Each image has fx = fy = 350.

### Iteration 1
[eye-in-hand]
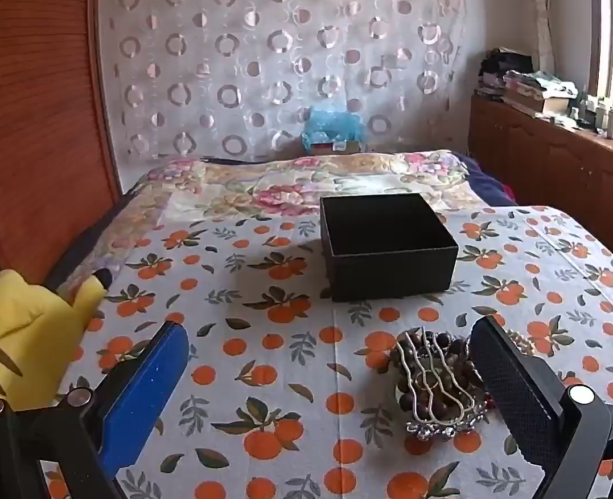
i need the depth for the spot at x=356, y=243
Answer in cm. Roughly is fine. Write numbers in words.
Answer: Forty-two centimetres

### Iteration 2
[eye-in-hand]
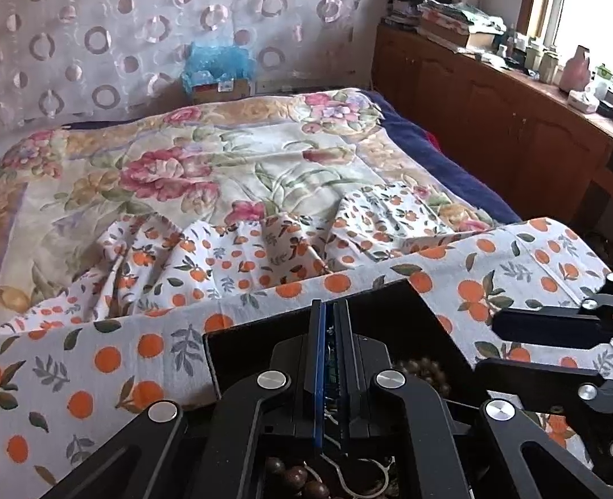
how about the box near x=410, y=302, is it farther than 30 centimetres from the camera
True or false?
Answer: False
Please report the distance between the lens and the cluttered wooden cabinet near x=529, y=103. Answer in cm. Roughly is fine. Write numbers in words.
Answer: One hundred nine centimetres
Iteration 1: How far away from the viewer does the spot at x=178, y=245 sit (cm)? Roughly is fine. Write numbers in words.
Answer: Forty-five centimetres
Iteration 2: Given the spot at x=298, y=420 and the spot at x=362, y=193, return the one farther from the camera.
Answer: The spot at x=362, y=193
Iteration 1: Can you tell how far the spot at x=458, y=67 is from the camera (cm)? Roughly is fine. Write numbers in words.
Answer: One hundred ninety-two centimetres
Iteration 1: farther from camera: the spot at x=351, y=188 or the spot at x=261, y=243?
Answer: The spot at x=351, y=188
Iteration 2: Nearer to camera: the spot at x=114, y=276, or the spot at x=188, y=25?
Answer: The spot at x=114, y=276
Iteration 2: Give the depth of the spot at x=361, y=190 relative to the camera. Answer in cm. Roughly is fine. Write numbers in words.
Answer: Eighty-five centimetres
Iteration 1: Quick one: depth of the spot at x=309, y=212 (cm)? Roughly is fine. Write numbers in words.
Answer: One hundred fourteen centimetres
